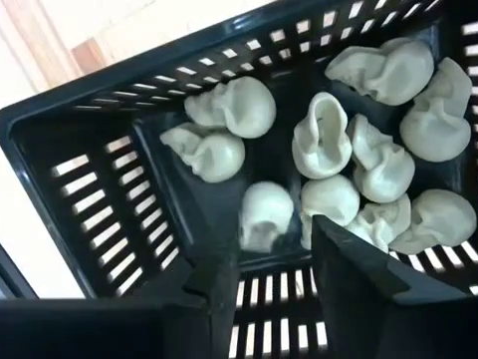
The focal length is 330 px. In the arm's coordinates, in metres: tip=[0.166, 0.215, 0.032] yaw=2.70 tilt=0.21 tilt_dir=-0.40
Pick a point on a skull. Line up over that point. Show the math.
Skull: pixel (442, 215)
Going straight down, the gripper lands at: (284, 224)
Offset right in the picture ≈ 0.059 m
Offset up in the picture ≈ -0.002 m
Picture right, in the arm's axes = (cos(yaw), sin(yaw)) = (cos(2.70), sin(2.70)) = (-0.904, 0.427)
Picture up, in the arm's axes = (-sin(yaw), cos(yaw)) = (-0.427, -0.904)
Move = offset right × picture right + offset up × picture up = 0.059 × (-0.904, 0.427) + (-0.002) × (-0.427, -0.904) = (-0.052, 0.027) m
Target = tip + move = (0.166, 0.215) + (-0.052, 0.027) = (0.114, 0.242) m
Length of the move = √((-0.052)² + 0.027²) = 0.059 m
Lined up already (within 0.02 m)? 0.059 ≥ 0.02, so no
